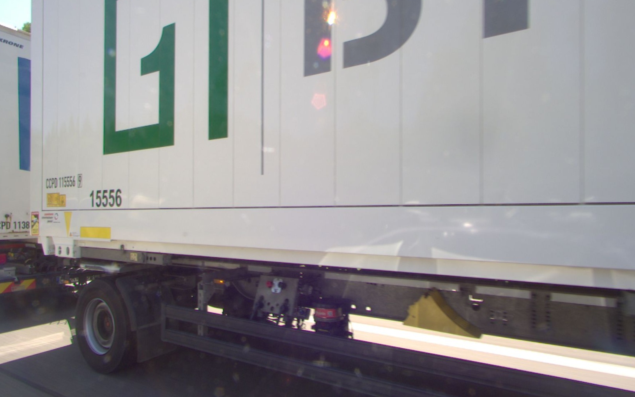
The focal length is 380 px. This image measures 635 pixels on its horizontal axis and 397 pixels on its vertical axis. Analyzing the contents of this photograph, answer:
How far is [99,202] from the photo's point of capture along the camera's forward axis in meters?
3.47

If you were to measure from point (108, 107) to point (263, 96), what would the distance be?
1.76 meters

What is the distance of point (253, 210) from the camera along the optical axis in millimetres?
2582

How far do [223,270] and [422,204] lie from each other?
1947 millimetres

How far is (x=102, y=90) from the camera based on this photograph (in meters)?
3.52

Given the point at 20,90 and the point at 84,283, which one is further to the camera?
the point at 84,283

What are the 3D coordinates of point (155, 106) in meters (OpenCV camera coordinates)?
(-1.33, -0.72, 3.11)

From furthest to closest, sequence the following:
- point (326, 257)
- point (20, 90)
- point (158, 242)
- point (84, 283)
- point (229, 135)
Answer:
point (84, 283) > point (20, 90) > point (158, 242) > point (229, 135) > point (326, 257)

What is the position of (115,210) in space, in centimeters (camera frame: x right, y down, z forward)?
(-181, 11, 336)

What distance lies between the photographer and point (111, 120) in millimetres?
3421

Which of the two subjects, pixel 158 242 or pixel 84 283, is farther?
pixel 84 283

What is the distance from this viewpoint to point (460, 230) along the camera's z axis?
1.95 meters

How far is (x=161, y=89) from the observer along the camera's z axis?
3102 millimetres

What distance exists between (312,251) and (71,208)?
9.08 ft

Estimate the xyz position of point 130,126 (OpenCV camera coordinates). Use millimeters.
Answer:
(-1623, -602, 3293)

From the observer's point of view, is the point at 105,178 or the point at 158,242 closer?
the point at 158,242

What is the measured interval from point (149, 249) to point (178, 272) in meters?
0.32

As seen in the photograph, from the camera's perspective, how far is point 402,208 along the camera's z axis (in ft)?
6.87

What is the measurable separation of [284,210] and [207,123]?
0.92 meters

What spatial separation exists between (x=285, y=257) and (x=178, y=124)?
1365 mm

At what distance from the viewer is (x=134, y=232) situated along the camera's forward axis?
3209 mm

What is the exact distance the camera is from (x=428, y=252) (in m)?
2.03

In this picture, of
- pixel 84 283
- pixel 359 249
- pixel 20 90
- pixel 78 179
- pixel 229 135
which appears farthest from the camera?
pixel 84 283
